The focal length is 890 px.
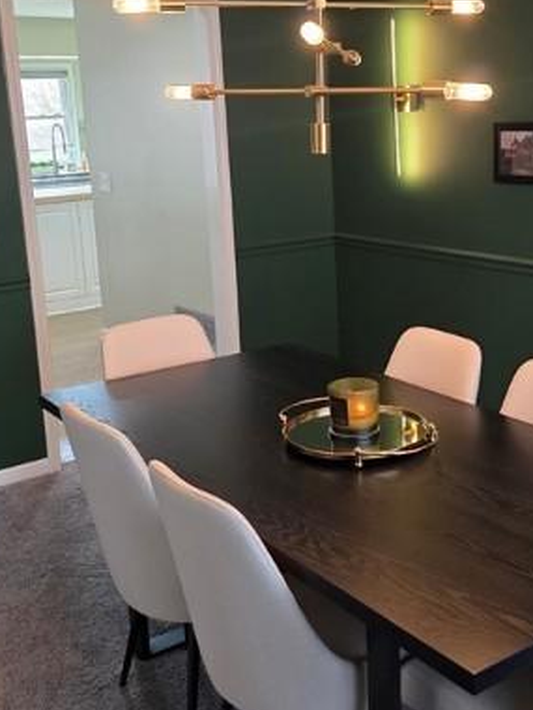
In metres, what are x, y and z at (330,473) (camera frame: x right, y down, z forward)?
(0.16, 0.28, 2.16)

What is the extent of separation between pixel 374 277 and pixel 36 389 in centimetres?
177

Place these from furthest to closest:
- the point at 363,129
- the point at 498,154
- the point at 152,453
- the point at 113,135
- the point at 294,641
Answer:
the point at 113,135, the point at 363,129, the point at 498,154, the point at 152,453, the point at 294,641

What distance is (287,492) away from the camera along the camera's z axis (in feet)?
6.81

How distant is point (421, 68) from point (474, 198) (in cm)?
68

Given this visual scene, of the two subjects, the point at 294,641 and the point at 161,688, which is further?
the point at 161,688

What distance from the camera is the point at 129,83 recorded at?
531cm

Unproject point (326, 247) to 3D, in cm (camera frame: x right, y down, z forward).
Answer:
(33, -60, 487)

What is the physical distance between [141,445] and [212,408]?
31 centimetres

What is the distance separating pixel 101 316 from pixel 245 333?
2428mm

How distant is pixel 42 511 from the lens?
3.88m

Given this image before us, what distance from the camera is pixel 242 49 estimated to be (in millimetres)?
4372

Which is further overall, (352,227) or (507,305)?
(352,227)

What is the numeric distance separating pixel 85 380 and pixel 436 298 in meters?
2.23

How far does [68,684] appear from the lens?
2721mm

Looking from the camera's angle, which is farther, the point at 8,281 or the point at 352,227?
the point at 352,227

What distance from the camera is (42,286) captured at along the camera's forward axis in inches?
161

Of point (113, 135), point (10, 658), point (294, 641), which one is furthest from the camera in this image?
point (113, 135)

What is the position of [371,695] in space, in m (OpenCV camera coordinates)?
(0.21, 0.66, 1.76)

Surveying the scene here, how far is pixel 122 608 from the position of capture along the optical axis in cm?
310

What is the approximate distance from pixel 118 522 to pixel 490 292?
2316 millimetres

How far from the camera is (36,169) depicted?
7.60 m

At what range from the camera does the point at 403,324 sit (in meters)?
4.53
